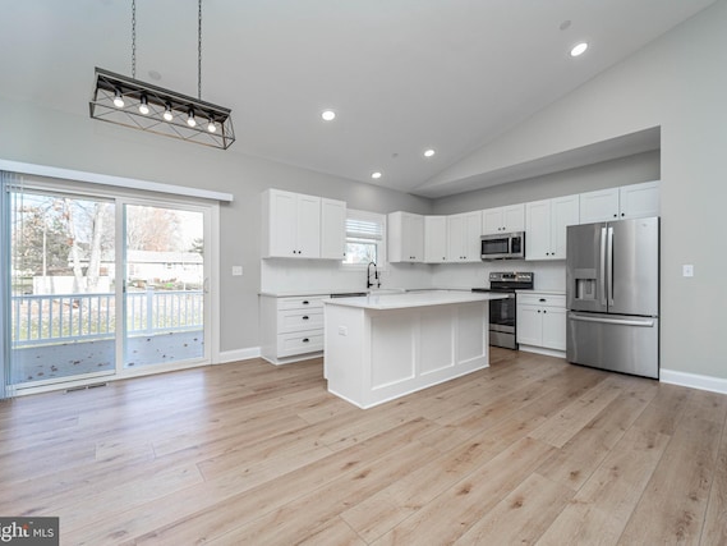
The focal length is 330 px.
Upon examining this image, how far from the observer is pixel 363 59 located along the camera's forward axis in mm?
3218

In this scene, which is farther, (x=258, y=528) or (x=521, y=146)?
(x=521, y=146)

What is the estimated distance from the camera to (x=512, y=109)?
4154 mm

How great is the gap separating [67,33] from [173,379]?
321 cm

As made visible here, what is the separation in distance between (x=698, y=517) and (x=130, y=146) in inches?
212

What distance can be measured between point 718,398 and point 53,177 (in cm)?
665

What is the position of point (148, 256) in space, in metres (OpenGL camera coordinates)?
(-2.51, 0.20, -4.02)

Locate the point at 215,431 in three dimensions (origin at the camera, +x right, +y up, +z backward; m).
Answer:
(-1.08, -1.17, -2.49)

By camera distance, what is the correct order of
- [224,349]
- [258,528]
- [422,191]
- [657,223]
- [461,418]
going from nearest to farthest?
[258,528] < [461,418] < [657,223] < [224,349] < [422,191]

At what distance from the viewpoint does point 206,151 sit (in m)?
4.23

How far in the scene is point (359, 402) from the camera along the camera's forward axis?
287cm

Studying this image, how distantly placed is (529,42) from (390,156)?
2275mm

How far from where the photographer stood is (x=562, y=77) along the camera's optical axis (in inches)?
144

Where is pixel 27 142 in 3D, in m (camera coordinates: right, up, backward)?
(-3.16, 1.23, -3.28)

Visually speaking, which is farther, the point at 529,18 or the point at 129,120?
the point at 129,120

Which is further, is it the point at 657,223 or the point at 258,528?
the point at 657,223

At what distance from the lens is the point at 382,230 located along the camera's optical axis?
604cm

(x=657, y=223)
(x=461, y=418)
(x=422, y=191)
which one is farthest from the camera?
(x=422, y=191)

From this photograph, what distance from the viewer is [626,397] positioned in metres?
2.97

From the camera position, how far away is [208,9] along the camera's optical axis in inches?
102

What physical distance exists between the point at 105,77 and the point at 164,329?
3073mm

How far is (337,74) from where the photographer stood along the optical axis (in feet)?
11.0

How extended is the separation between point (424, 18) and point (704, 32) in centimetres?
282
